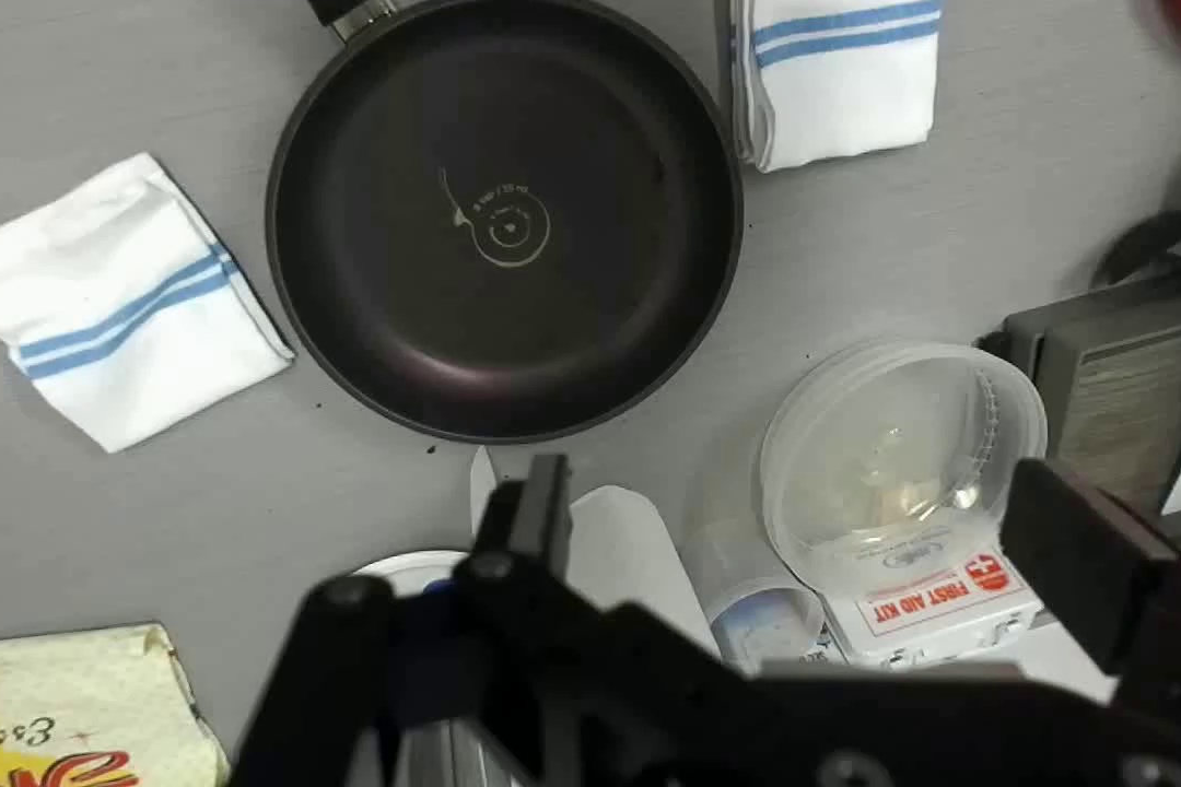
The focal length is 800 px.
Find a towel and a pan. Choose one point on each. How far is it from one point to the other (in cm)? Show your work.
Towel: at (105, 288), depth ≈ 51.2 cm
Pan: at (509, 200), depth ≈ 55.4 cm
Gap across the image ≈ 25.9 cm
Depth gap = 55.4 − 51.2 = 4.2 cm
Straight-line distance = √(gap across the image² + depth gap²) = √(25.9² + 4.2²) = 26.2 cm
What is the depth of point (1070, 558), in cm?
14.0
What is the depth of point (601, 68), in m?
0.512
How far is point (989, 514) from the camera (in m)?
0.705
